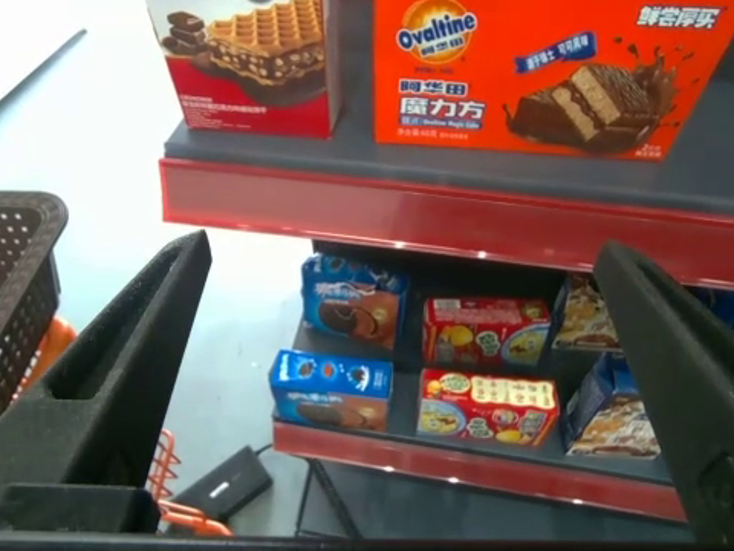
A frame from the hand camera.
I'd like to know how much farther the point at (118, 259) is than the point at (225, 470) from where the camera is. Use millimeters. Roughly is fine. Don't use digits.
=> Five hundred sixty-seven millimetres.
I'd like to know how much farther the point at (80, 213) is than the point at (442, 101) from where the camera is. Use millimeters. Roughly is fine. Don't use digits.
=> One thousand four hundred eighty-one millimetres.
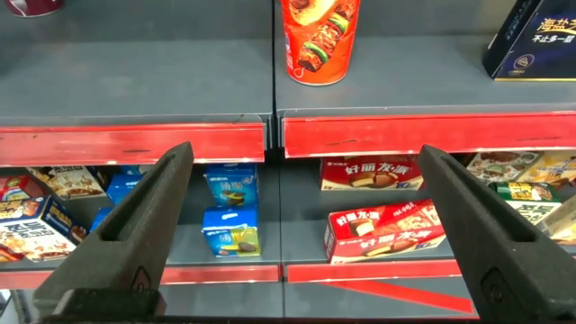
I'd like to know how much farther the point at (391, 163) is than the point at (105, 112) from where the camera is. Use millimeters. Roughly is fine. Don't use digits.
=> Three hundred fifty-two millimetres.
